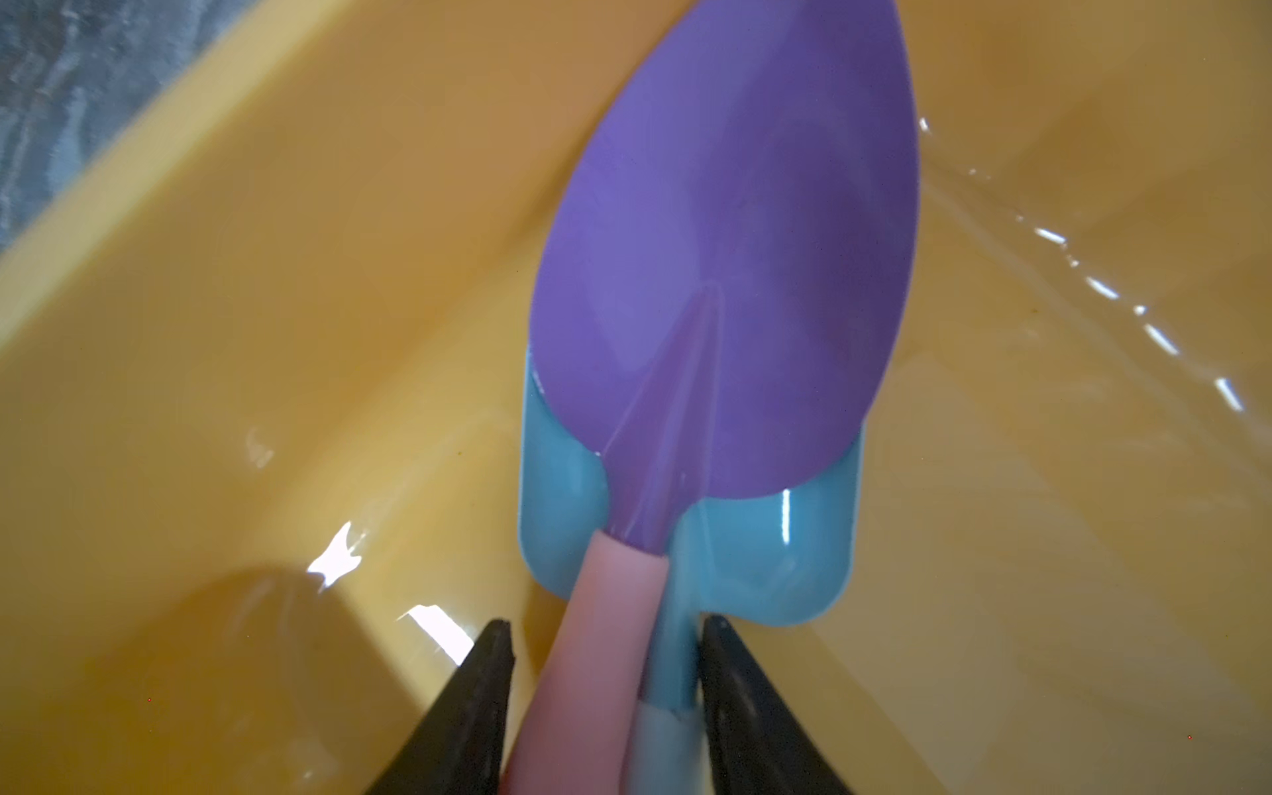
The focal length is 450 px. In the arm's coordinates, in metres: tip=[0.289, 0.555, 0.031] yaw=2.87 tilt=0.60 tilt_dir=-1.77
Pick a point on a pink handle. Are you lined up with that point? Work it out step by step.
Pink handle: pixel (572, 741)
Going straight down, the gripper lands at: (621, 648)
Offset right in the image ≈ -0.006 m
Offset up in the image ≈ -0.004 m
Image right, in the arm's axes = (cos(yaw), sin(yaw)) = (cos(2.87), sin(2.87)) = (-0.963, 0.268)
Image up, in the arm's axes = (-sin(yaw), cos(yaw)) = (-0.268, -0.963)
Move = offset right × image right + offset up × image up = -0.006 × (-0.963, 0.268) + (-0.004) × (-0.268, -0.963) = (0.007, 0.002) m
Goal = tip + move = (0.289, 0.555) + (0.007, 0.002) = (0.296, 0.557) m
Distance to move = √(0.007² + 0.002²) = 0.007 m
Lined up (within 0.02 m)? 0.007 < 0.02, so yes
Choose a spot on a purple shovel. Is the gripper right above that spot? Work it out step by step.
Purple shovel: pixel (722, 285)
Going straight down, the gripper lands at: (621, 648)
Offset right in the image ≈ 0.021 m
Offset up in the image ≈ 0.071 m
Image right, in the arm's axes = (cos(yaw), sin(yaw)) = (cos(2.87), sin(2.87)) = (-0.963, 0.268)
Image up, in the arm's axes = (-sin(yaw), cos(yaw)) = (-0.268, -0.963)
Move = offset right × image right + offset up × image up = 0.021 × (-0.963, 0.268) + 0.071 × (-0.268, -0.963) = (-0.039, -0.063) m
Goal = tip + move = (0.289, 0.555) + (-0.039, -0.063) = (0.250, 0.492) m
Distance to move = √((-0.039)² + (-0.063)²) = 0.074 m
Lined up (within 0.02 m)? 0.074 ≥ 0.02, so no
